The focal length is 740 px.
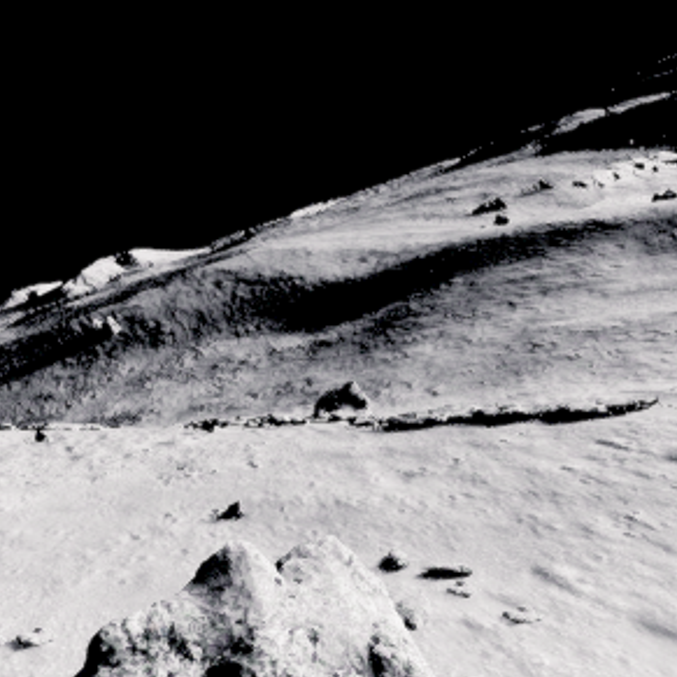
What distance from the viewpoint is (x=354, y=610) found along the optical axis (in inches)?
281

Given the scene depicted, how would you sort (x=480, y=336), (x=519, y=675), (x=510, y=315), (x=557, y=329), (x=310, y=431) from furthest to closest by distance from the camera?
1. (x=510, y=315)
2. (x=480, y=336)
3. (x=557, y=329)
4. (x=310, y=431)
5. (x=519, y=675)

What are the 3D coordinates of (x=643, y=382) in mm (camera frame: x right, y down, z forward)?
(14199, 1950, 35952)

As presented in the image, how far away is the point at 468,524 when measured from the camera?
1573cm

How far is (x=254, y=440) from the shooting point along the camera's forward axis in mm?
26091

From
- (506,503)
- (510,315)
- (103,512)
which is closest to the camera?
(506,503)

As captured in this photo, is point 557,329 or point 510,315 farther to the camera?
point 510,315

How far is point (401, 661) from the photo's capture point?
669cm

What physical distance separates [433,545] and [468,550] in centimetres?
68

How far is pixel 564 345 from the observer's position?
47.4m

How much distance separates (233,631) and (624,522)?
10909 millimetres

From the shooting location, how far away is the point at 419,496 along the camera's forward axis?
17.6m

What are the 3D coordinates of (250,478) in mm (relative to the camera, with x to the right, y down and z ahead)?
(-2444, 3743, 20595)

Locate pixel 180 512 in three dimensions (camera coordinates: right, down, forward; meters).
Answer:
(-3.74, 4.05, 17.75)

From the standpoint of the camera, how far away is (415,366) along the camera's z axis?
179ft

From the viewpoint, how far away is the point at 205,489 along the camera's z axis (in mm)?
19723

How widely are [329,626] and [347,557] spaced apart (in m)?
1.06

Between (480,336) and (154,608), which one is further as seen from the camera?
(480,336)

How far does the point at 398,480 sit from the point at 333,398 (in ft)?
75.7

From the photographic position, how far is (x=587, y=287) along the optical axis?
2599 inches

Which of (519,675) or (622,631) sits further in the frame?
(622,631)

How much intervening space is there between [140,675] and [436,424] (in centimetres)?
2000

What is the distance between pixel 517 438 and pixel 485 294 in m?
53.9
